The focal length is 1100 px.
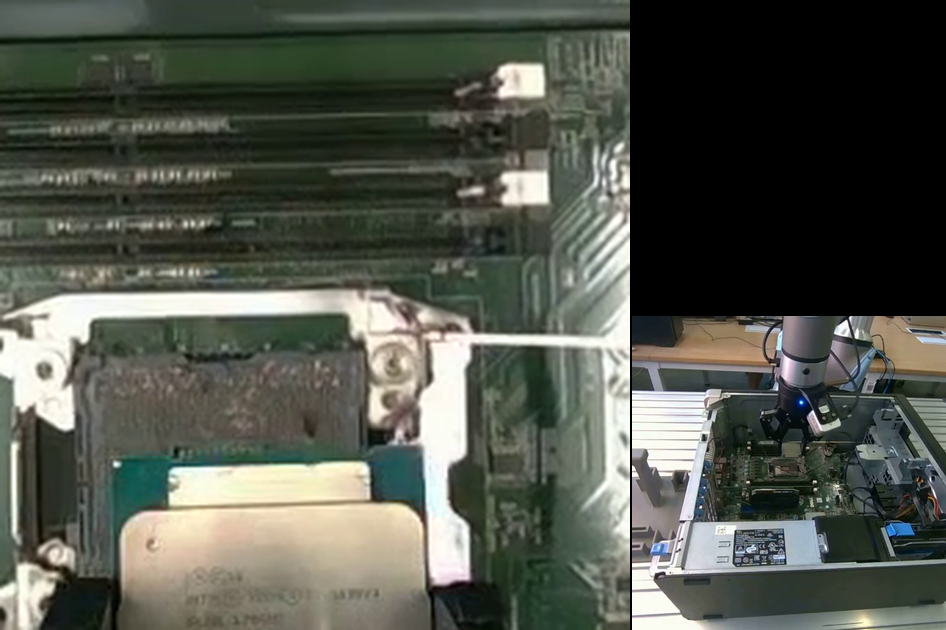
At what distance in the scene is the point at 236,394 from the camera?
22.3 centimetres

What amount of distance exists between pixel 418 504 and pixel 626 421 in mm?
86

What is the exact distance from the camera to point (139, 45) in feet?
0.725

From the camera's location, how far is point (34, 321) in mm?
221

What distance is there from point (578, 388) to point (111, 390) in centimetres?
9.5

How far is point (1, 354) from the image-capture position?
221 mm

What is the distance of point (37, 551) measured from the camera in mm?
221

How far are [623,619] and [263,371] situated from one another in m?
0.088

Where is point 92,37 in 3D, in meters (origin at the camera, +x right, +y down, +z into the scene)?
(-0.046, -0.058, 0.222)

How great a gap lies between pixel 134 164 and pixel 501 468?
3.82 inches

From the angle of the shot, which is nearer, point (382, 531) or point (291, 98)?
point (382, 531)

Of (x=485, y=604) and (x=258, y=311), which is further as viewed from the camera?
(x=258, y=311)

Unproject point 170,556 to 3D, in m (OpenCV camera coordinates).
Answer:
(-0.020, 0.033, 0.155)

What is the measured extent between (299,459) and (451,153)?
87 millimetres

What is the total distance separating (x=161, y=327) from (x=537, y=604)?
0.094m

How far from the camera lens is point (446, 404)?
0.224 m

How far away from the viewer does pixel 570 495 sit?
0.764ft

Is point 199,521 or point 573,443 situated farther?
point 573,443

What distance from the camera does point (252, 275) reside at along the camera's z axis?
224 millimetres

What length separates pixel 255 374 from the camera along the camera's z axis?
0.223 meters

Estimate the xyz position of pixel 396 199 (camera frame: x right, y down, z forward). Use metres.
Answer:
(0.016, -0.024, 0.225)
